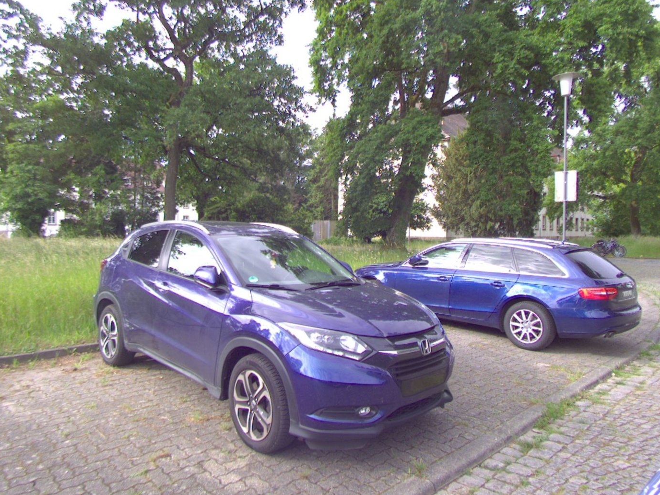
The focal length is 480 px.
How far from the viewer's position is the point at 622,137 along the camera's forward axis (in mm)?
47247

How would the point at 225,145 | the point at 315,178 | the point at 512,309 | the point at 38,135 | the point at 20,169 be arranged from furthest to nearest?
the point at 315,178 → the point at 38,135 → the point at 20,169 → the point at 225,145 → the point at 512,309

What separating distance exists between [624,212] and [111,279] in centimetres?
6447

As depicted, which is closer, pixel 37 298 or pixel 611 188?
pixel 37 298

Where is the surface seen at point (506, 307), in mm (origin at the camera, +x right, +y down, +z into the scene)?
(2473, 806, 7003)

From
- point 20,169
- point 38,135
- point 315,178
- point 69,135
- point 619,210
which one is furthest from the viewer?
point 315,178

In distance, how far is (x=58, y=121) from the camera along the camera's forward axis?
2038cm

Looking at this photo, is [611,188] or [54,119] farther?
[611,188]

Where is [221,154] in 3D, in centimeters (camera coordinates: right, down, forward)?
(-575, -469, 2452)

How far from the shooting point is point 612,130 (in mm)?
49222

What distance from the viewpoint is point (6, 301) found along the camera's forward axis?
584 centimetres

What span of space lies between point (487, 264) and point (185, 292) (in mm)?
5136

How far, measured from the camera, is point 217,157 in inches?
978

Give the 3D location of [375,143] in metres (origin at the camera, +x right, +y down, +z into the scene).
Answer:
(2.20, -4.90, 23.48)

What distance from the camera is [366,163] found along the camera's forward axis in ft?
76.9

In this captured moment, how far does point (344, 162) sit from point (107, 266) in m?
22.9

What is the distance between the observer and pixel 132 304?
4.73m

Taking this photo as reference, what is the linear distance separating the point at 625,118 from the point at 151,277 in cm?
5474

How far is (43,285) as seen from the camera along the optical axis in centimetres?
660

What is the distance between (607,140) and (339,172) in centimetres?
3307

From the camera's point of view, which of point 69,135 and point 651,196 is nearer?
point 69,135

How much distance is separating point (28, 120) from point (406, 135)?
3597cm

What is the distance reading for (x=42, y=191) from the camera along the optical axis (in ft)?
128
